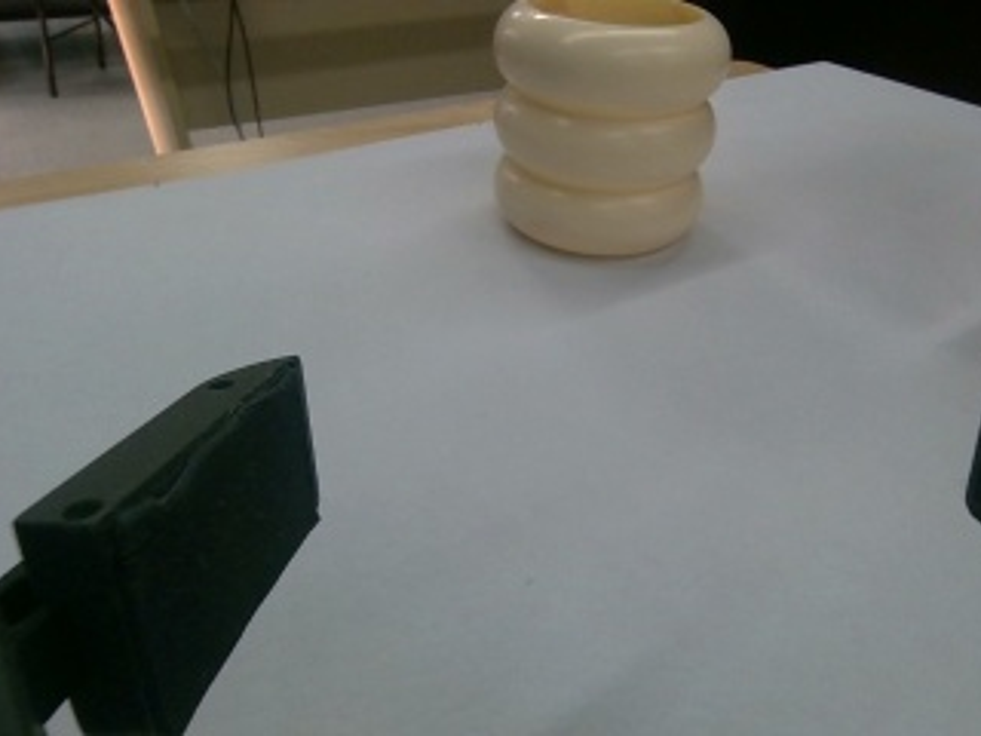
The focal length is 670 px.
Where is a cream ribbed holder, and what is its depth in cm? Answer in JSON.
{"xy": [611, 65], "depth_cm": 25.8}
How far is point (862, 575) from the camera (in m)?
0.185
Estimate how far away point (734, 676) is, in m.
0.159
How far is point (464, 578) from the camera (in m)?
0.176
